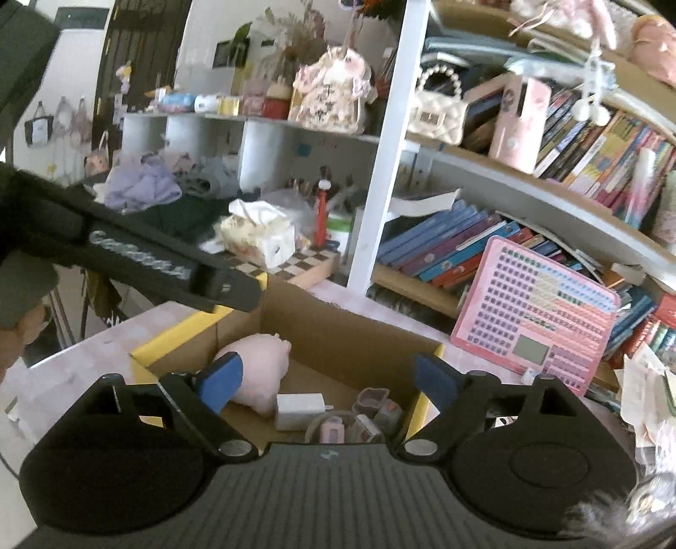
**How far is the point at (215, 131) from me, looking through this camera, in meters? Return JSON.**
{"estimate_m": 1.068}

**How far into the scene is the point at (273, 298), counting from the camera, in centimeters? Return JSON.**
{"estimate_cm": 40.3}

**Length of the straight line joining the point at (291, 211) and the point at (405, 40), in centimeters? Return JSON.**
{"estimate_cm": 42.5}

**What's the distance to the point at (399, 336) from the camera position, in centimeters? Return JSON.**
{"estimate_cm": 34.5}

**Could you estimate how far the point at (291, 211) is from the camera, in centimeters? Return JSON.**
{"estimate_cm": 66.8}

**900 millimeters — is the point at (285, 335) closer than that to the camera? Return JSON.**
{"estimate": true}

